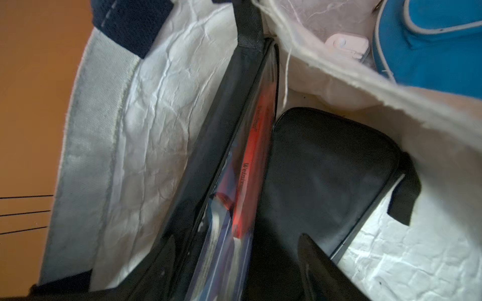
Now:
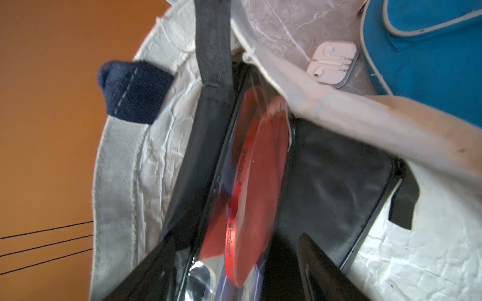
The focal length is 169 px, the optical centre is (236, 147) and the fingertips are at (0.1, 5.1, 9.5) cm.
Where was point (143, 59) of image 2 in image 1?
out of view
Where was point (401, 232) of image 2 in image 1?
[396, 229]
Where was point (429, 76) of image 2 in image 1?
[440, 77]
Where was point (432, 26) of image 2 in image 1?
[452, 27]
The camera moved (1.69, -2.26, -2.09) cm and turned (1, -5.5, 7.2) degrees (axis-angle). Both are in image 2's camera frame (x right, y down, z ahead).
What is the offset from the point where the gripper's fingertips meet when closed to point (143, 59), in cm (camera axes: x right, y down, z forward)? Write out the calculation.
Same point in image 1: out of view, so can't triangulate
Depth ≈ 9.5 cm
Right of the camera ≈ -5.2 cm
Down from the camera ≈ -4.6 cm
Offset = (right, down, depth) - fingertips = (-5.2, -4.6, 9.5) - (0.1, 5.1, 9.5) = (-5.3, -9.7, 0.0) cm
Between the fingers? no
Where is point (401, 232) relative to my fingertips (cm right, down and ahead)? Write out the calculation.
Same point in image 1: (396, 229)
Lens distortion: small
With the camera's turn undone = (396, 229) rotated by (-1, 5.5, -7.2) degrees = (442, 218)
Disparity in x = 442 - 401 = 41 px
Pixels from centre = 442 - 236 = 206 px
Depth = (focal length × move right - pixels from centre × move ahead) / disparity = (169 × 1.69 - 206 × (-2.09)) / 41 = (285.61 - (-430.54)) / 41 = 716.15 / 41 = 17.5 cm
Right of the camera ≈ 17.2 cm
Down from the camera ≈ 8.2 cm
Offset = (right, down, depth) - fingertips = (17.2, 8.2, 17.5) - (0.1, 5.1, 9.5) = (17.1, 3.1, 8.0) cm
Between the fingers? no
